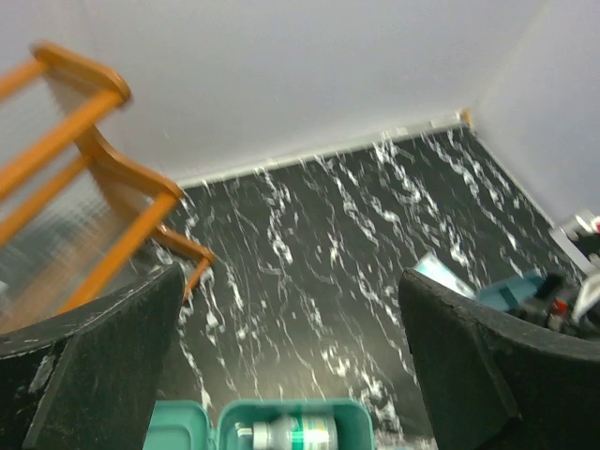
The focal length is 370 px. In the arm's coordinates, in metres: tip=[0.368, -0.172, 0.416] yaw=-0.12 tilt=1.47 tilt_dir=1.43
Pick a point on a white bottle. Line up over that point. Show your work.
White bottle: pixel (307, 431)
Spot straight below the gripper: (245, 413)
Gap right in the image ~ 0.072 m
Gap up in the image ~ -0.024 m
Image right, in the arm's axes = (cos(yaw), sin(yaw)) = (cos(-0.12), sin(-0.12)) = (0.993, -0.120)
Image up, in the arm's axes = (-sin(yaw), cos(yaw)) = (0.120, 0.993)
Move = gap right * image right + gap up * image up = 0.072 * (0.993, -0.120) + (-0.024) * (0.120, 0.993) = (0.069, -0.032) m
New position = tip + move = (0.368, -0.172) + (0.069, -0.032) = (0.437, -0.204) m
Distance to move = sqrt(0.069**2 + (-0.032)**2) = 0.076 m
Lined up before moving (within 0.02 m)? 0.076 >= 0.02, so no
